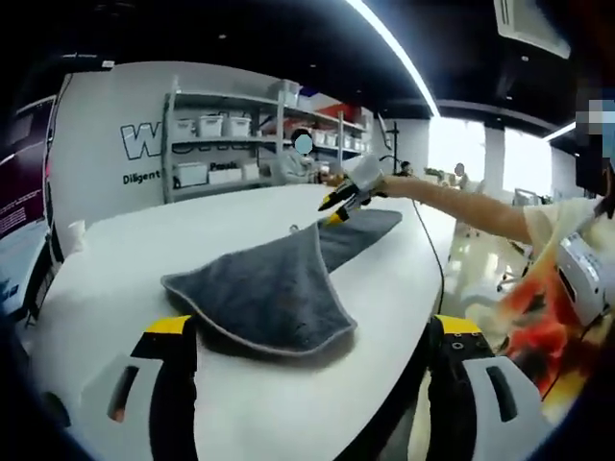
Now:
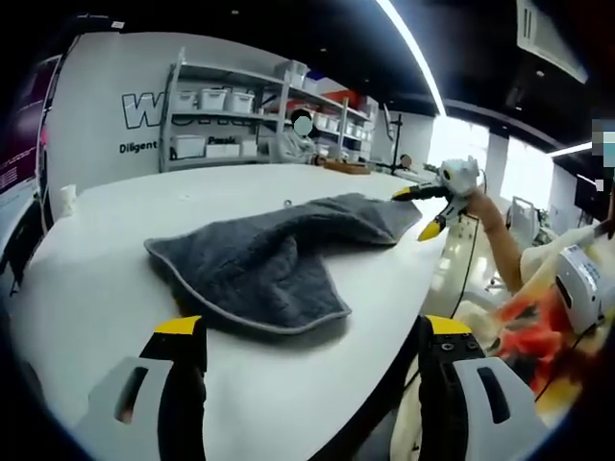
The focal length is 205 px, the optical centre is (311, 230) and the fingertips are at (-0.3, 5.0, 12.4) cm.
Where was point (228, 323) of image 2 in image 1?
[248, 350]
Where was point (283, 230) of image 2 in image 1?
[292, 256]
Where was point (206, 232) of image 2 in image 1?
[218, 265]
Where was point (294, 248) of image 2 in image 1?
[303, 272]
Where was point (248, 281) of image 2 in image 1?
[261, 309]
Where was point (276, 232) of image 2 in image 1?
[284, 259]
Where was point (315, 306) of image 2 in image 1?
[324, 325]
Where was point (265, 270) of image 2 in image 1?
[276, 296]
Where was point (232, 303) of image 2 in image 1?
[248, 331]
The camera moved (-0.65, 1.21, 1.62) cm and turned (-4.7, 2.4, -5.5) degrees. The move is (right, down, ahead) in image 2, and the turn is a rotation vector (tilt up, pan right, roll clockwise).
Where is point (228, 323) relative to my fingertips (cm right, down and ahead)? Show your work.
In image 1: (248, 350)
Lens distortion: too large to triangulate
Depth ≈ 16.9 cm
Right of the camera ≈ -7.9 cm
Down from the camera ≈ 8.8 cm
From the fingertips = (right, down, depth) - fingertips = (-7.9, 8.8, 16.9) - (-0.3, 5.0, 12.4) = (-7.6, 3.8, 4.5) cm
Between the fingers? no
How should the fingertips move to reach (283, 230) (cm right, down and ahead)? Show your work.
In image 1: (292, 256)
Lens distortion: small
With the camera's turn undone = (292, 256) rotated by (4.7, -2.4, 5.5) degrees = (282, 237)
Shift in y = 237 - 230 = 7 px, too small to triangulate
Depth ≈ 25.7 cm
Right of the camera = (x - centre x) * depth / focal length = (283 - 311) * 25.7 / 205 = -3.5 cm
Down from the camera = (y - centre y) * depth / focal length = (230 - 230) * 25.7 / 205 = 0.0 cm
From the fingertips = (right, down, depth) - fingertips = (-3.5, 0.0, 25.7) - (-0.3, 5.0, 12.4) = (-3.2, -5.0, 13.3) cm
Between the fingers? no
